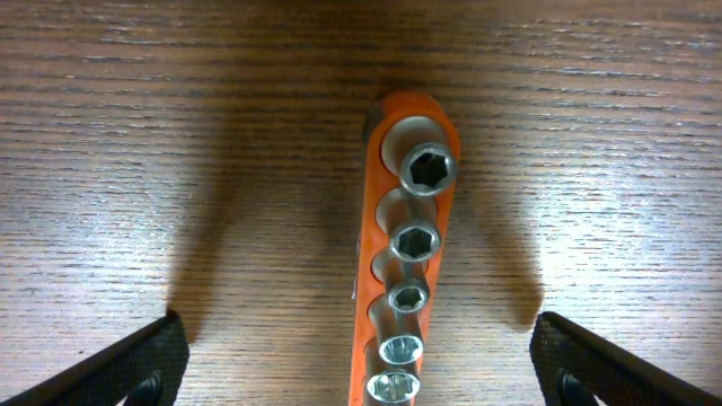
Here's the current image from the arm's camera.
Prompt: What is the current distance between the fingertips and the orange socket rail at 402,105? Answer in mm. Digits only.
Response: 61

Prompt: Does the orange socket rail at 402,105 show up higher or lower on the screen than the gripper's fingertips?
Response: higher

